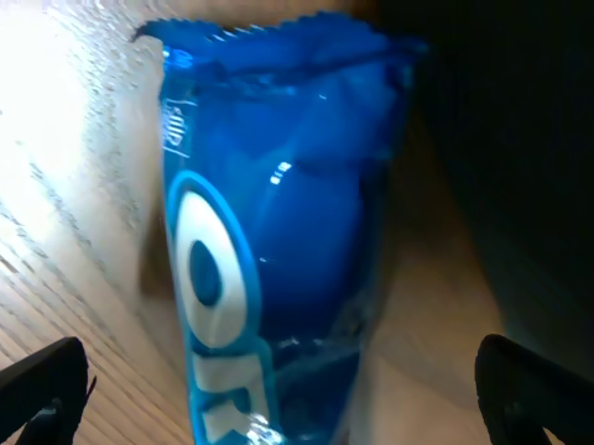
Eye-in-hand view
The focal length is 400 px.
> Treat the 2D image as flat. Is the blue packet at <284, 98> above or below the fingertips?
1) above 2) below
1
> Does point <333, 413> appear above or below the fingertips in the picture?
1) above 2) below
2
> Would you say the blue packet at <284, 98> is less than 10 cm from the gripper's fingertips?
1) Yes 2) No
1
